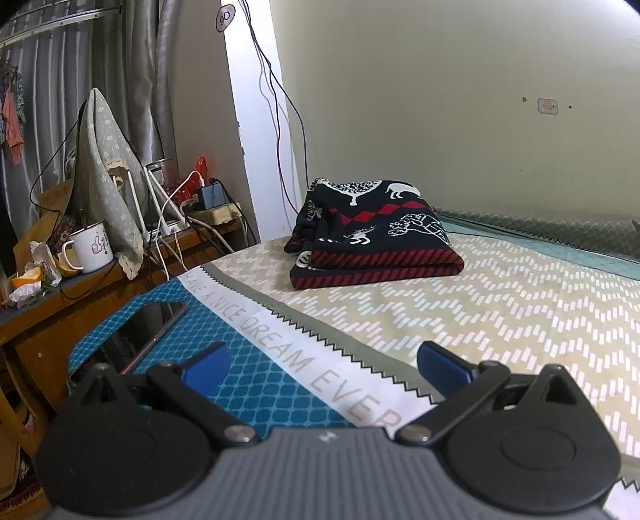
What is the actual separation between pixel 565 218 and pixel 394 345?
38.5cm

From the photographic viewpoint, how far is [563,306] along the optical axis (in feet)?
0.697

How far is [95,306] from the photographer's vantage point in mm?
482

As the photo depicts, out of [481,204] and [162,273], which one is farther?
[162,273]

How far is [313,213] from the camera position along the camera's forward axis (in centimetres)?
43.3

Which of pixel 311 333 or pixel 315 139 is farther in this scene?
pixel 315 139

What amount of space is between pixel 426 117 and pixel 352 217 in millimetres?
250

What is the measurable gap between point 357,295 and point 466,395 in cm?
22.5

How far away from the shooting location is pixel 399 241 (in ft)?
1.078

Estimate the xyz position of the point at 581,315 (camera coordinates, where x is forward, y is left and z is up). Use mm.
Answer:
(194, -229, -35)

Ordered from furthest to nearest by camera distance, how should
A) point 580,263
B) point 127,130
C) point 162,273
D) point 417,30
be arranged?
point 127,130 > point 162,273 > point 417,30 > point 580,263

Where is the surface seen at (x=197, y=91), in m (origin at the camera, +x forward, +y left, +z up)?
(0.635, 0.348, 0.501)

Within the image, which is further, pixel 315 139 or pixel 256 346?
pixel 315 139

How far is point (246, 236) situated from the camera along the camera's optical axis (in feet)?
2.128

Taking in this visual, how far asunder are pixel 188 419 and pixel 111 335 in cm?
31.0

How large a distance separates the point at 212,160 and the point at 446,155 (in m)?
0.571

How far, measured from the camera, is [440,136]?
1.496ft

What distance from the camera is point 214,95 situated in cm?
59.7

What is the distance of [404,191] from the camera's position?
419 millimetres

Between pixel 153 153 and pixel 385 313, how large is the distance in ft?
3.105

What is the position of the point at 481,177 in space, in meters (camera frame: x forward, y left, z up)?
(0.436, -0.261, 0.169)

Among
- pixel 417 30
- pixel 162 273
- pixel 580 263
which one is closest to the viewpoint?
pixel 580 263

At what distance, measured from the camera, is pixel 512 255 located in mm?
324
